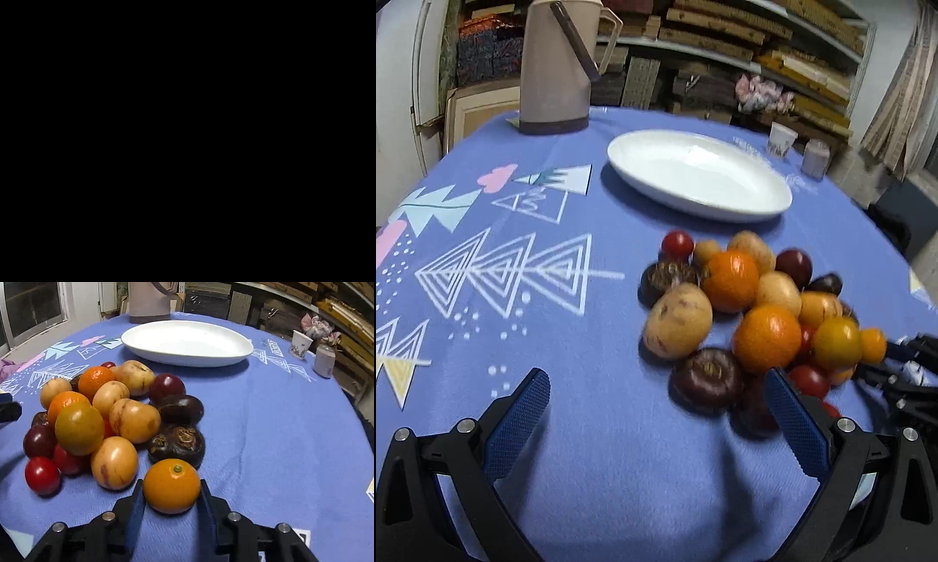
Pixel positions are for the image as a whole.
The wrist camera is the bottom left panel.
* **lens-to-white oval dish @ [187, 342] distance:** 0.317 meters.
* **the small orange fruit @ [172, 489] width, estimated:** 0.036 meters.
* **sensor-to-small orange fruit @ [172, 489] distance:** 0.097 meters.
